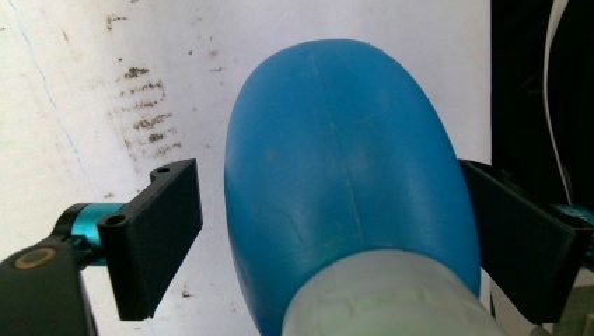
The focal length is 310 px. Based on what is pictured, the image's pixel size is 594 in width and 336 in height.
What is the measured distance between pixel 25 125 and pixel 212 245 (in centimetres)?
15.6

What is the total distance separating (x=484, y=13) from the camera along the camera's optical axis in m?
0.198

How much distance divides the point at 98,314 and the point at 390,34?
1.054ft

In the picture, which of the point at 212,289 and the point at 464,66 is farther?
the point at 212,289

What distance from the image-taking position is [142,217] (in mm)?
71

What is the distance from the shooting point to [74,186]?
226 millimetres

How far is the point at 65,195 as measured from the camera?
0.228 meters

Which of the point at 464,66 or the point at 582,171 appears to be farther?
the point at 582,171

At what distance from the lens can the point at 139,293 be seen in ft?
0.234

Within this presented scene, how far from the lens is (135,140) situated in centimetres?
21.7

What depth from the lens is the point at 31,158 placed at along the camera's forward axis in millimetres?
219

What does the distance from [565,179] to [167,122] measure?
0.394 meters

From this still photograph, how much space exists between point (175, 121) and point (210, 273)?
12.7 centimetres

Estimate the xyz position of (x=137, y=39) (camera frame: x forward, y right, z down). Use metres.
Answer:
(0.198, -0.104, -0.084)

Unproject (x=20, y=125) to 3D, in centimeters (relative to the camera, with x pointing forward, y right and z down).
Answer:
(21.2, -19.4, -3.0)

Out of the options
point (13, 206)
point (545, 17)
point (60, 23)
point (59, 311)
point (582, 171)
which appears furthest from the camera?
point (582, 171)

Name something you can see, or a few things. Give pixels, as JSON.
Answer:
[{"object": "bottle", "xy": [350, 184]}]

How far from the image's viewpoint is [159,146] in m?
0.218
